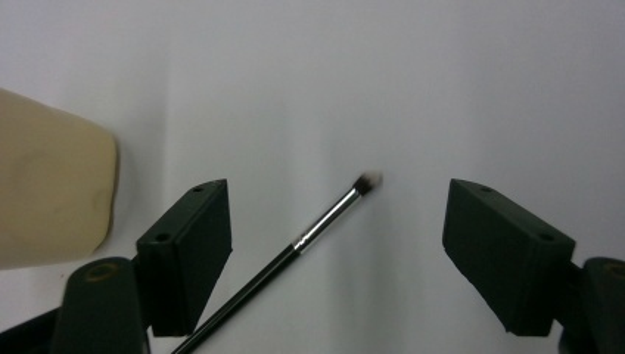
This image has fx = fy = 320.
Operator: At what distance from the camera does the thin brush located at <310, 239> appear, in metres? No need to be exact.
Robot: It's about 0.16 m away.
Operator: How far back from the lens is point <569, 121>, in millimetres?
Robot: 132 mm.
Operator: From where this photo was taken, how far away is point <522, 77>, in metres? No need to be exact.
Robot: Maybe 0.14 m.
